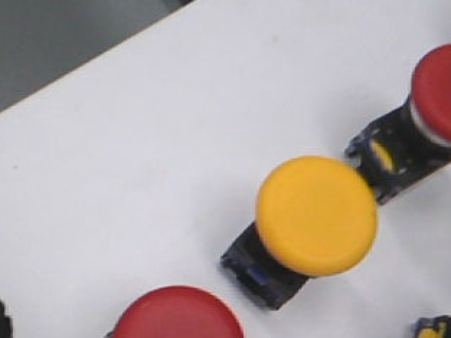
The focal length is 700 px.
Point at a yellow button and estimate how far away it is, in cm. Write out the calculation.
Position in the image: (316, 207)
Endpoints: (255, 216), (376, 216)
Size in the image = 376 − 255 = 121 px
Actual size ≈ 3.7 cm
Distance from the camera = focal length × actual size / size in the image = 700 × 3.7 / 121 = 21.4 cm
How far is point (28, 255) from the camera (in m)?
0.269
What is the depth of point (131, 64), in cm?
30.0
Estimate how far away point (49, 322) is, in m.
0.263
